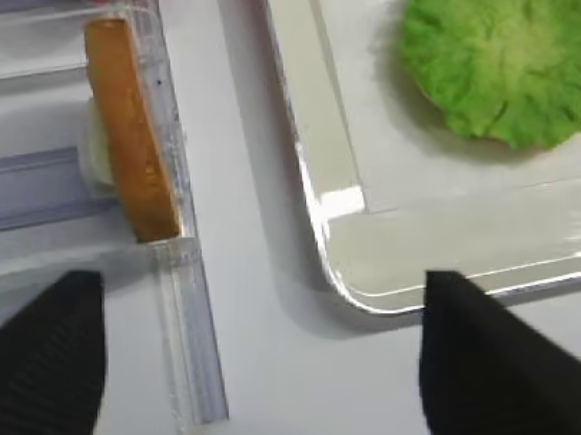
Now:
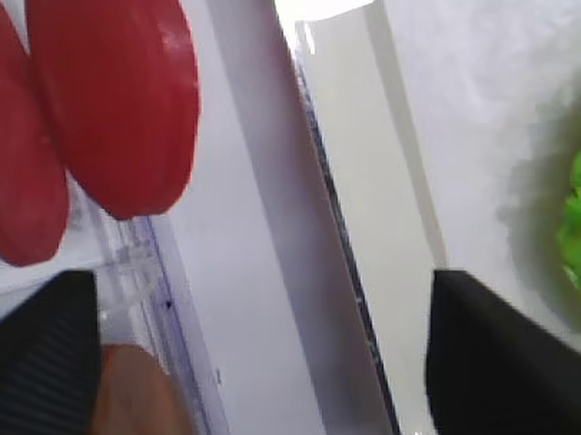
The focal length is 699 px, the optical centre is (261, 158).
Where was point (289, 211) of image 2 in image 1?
[240, 37]
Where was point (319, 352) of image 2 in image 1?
[252, 125]
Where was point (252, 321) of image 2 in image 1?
[210, 100]
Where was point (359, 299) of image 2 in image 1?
[280, 86]
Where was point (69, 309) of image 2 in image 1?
on the gripper
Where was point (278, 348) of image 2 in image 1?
[225, 119]
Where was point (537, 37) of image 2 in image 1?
out of view
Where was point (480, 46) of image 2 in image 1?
out of view
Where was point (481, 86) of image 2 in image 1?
out of view
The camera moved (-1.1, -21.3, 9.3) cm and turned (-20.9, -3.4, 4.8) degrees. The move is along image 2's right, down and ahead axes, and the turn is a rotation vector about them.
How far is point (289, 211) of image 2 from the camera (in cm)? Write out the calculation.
Match in image 1: (240, 37)
Lens distortion: small
Corrected for the turn = (240, 37) rotated by (20.9, 3.4, -4.8) degrees = (259, -256)
Shift in y = -256 - 211 = -467 px
Pixels from centre = -256 - 158 = -414 px
Depth = (focal length * move down - pixels from centre * move ahead) / shift = (699 * (-21.3) - (-414) * 9.3) / (-467) = (-14888.7 - (-3850.2)) / (-467) = -11038.5 / (-467) = 23.6 cm
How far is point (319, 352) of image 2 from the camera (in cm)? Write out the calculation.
Match in image 1: (252, 125)
Lens distortion: small
Corrected for the turn = (252, 125) rotated by (20.9, 3.4, -4.8) degrees = (281, -148)
Shift in y = -148 - 352 = -500 px
Pixels from centre = -148 - 158 = -306 px
Depth = (focal length * move down - pixels from centre * move ahead) / shift = (699 * (-21.3) - (-306) * 9.3) / (-500) = (-14888.7 - (-2845.8)) / (-500) = -12042.9 / (-500) = 24.1 cm
